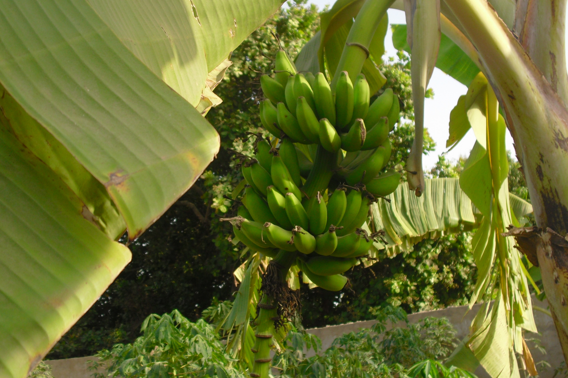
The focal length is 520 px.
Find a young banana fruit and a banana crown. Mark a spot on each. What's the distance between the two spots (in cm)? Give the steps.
Young banana fruit: pixel (343, 101), depth ≈ 108.8 cm
Banana crown: pixel (310, 169), depth ≈ 114.3 cm
Difference across the image ≈ 15.6 cm
Depth difference = 114.3 - 108.8 = 5.5 cm
Straight-line distance = √(difference across the image² + depth difference²) = √(15.6² + 5.5²) = 16.5 cm
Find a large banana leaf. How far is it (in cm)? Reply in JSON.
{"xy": [429, 214], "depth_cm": 197.0}
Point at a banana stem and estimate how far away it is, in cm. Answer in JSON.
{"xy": [320, 173], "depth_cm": 108.8}
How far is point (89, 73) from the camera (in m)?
0.676
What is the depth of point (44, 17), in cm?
69.0
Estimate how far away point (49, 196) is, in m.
0.680
